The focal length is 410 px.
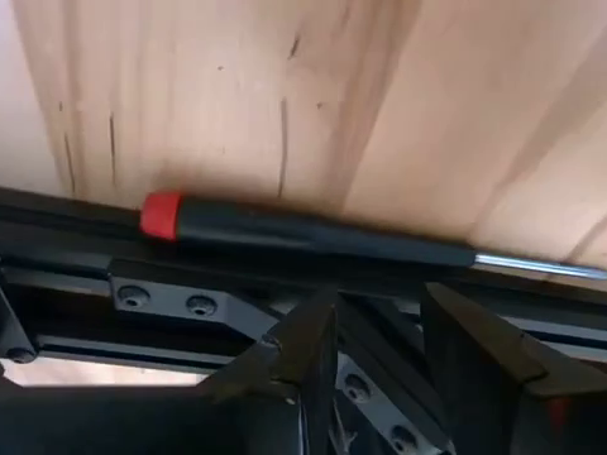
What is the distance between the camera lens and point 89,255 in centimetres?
12.6

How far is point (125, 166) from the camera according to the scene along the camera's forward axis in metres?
0.12

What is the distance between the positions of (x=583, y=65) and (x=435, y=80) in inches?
1.43

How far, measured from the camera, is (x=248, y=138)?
0.380ft

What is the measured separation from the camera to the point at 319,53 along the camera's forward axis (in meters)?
0.10

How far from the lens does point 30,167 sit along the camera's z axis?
127 mm

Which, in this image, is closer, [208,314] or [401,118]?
[401,118]

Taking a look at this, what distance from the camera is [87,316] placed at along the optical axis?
15.8cm

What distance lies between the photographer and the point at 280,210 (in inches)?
5.17

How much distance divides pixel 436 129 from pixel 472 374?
0.218 feet

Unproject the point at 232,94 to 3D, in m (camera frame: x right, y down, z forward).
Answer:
(-0.018, -0.034, 0.107)

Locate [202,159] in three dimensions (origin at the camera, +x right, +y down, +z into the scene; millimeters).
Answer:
(-29, -20, 122)

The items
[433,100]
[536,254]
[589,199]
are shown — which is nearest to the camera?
[433,100]

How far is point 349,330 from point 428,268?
0.128 feet

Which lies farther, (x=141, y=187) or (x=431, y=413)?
(x=141, y=187)

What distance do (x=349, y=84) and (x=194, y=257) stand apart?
0.07m

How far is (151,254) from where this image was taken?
12.9 cm

